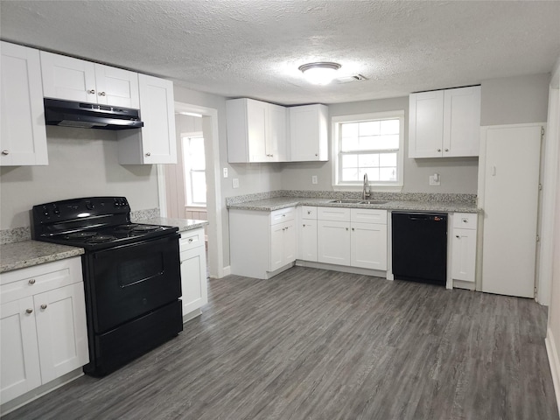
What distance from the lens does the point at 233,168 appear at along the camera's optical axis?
4.92 metres

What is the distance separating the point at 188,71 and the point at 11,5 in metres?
1.53

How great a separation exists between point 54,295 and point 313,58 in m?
2.51

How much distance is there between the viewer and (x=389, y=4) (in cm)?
208

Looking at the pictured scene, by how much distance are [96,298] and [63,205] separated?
89 cm

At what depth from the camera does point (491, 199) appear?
396cm

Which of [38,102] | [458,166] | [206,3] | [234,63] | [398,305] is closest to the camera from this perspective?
[206,3]

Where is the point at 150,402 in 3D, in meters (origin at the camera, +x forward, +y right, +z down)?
(2.33, -0.78, 1.17)

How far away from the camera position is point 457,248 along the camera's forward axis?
13.6ft

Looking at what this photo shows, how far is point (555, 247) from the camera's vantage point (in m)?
2.72

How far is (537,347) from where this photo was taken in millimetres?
2883

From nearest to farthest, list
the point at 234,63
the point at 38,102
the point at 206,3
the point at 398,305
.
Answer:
the point at 206,3 → the point at 38,102 → the point at 234,63 → the point at 398,305

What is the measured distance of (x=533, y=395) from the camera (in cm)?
232

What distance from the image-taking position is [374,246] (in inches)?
183

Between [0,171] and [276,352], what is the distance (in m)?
2.35

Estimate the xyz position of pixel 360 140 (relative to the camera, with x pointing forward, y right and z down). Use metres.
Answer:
(5.45, 1.15, -0.98)

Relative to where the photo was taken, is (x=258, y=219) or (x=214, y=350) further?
(x=258, y=219)

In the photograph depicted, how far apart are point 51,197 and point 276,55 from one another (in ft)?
6.70

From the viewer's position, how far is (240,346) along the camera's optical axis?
3025 millimetres

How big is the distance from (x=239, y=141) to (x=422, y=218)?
91.5 inches

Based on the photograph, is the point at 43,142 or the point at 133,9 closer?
the point at 133,9

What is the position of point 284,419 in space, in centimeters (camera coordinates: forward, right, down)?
(215, 3, 117)

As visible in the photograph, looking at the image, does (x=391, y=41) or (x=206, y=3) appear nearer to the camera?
(x=206, y=3)
